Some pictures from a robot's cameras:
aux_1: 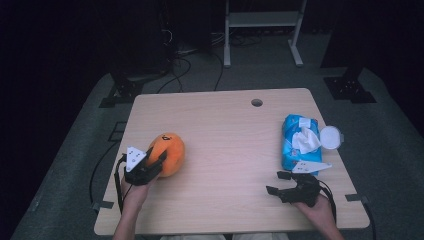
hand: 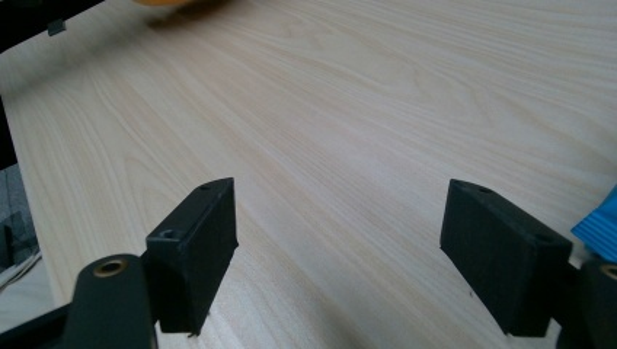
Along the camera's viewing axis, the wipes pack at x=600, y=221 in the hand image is 4.2 inches out.
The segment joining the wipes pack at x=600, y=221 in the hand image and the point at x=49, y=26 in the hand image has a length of 23.3 inches.
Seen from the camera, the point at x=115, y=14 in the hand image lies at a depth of 15.7 inches.
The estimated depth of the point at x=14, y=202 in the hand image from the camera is 50.5 inches.
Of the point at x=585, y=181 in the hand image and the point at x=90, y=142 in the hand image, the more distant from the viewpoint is the point at x=90, y=142 in the hand image.
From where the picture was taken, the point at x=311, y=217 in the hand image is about 6.3 inches away.
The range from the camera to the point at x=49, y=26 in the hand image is 16.7 inches.
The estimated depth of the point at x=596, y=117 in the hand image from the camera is 6.3 inches.
